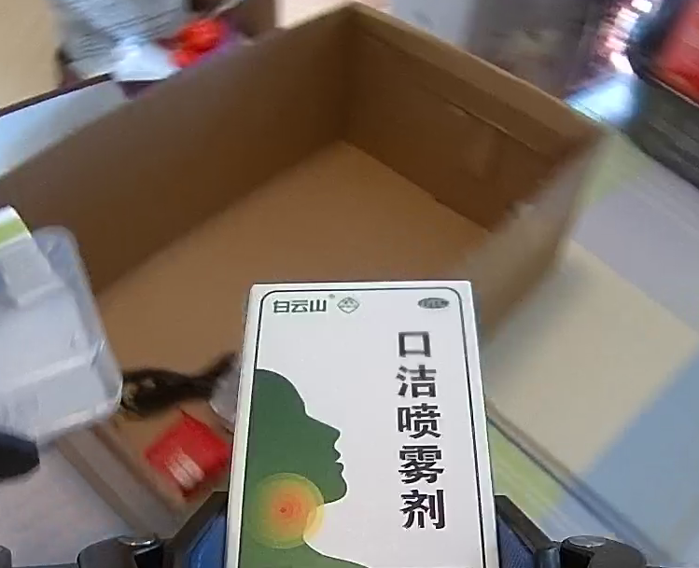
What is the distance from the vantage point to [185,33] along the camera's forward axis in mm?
1105

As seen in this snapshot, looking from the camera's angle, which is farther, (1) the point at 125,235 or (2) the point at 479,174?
(2) the point at 479,174

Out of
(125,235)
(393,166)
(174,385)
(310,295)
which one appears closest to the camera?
(310,295)

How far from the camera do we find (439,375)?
139mm

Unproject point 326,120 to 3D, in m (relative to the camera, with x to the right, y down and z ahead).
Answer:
(-0.018, -0.128, 0.541)

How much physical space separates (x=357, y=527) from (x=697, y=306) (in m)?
0.444

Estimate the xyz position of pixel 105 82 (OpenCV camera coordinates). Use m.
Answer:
(-0.340, -0.287, 0.918)

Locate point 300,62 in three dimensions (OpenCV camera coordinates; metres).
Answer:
(-0.034, -0.156, 0.474)

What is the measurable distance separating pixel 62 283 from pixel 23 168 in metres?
0.195

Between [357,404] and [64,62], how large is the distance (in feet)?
3.748

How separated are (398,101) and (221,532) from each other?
42.4 centimetres

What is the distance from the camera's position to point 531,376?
42.8 centimetres

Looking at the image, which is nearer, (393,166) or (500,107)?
(500,107)

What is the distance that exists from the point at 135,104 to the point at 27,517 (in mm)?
238

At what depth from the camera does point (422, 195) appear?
1.731 feet

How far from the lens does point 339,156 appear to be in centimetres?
55.2

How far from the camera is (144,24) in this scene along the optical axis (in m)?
1.105

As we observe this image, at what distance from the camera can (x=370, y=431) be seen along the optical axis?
0.131 metres

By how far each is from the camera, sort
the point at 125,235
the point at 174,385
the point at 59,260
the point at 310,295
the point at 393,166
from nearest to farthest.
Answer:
1. the point at 310,295
2. the point at 59,260
3. the point at 174,385
4. the point at 125,235
5. the point at 393,166

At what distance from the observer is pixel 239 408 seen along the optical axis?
13.7 cm

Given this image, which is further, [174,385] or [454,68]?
[454,68]

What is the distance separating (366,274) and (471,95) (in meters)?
0.139

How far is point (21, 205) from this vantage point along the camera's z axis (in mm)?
352
